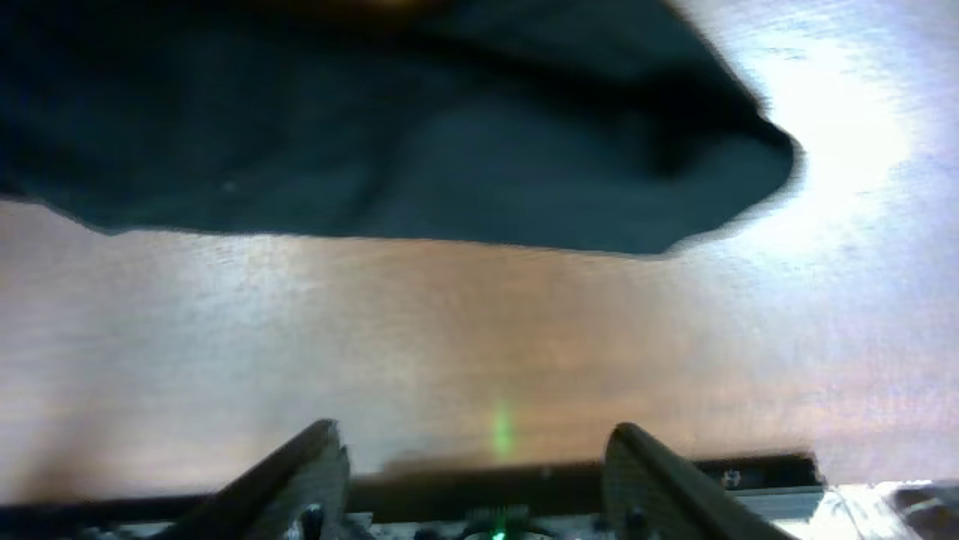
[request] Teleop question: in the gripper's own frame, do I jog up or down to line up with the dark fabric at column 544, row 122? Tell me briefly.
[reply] You'd move up.
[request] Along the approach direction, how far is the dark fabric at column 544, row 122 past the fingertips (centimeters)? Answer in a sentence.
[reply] In the gripper's forward direction, the gap from the tips to the dark fabric at column 544, row 122 measures 6.8 cm.
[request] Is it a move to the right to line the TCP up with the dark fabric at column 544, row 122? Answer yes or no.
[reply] Yes.
